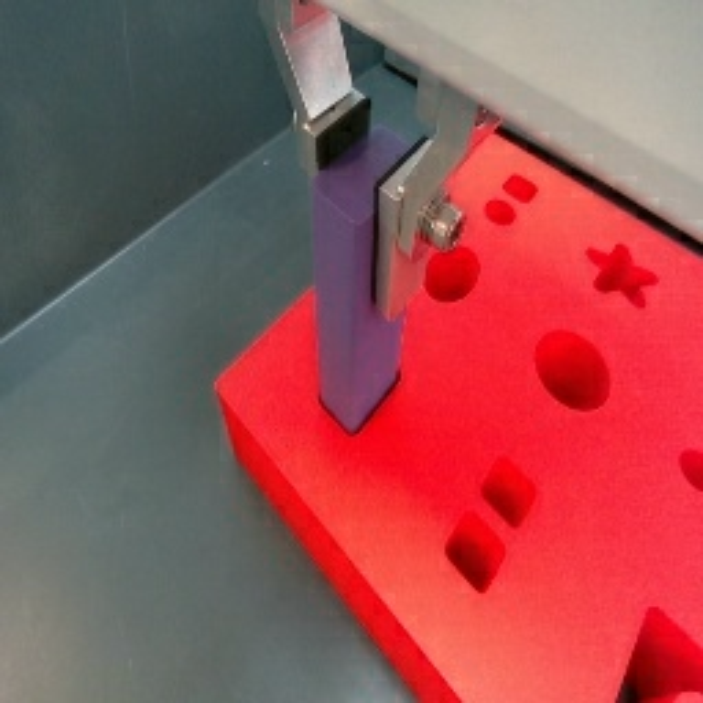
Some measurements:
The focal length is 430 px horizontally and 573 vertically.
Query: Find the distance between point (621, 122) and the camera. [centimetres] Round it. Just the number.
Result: 6
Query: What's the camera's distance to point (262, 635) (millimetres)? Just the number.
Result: 189
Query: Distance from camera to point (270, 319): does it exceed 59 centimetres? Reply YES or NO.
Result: NO
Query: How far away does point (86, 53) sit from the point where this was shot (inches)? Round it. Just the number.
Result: 10
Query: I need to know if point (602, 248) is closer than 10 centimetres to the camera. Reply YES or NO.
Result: NO
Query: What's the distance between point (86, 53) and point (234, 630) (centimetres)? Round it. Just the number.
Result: 25
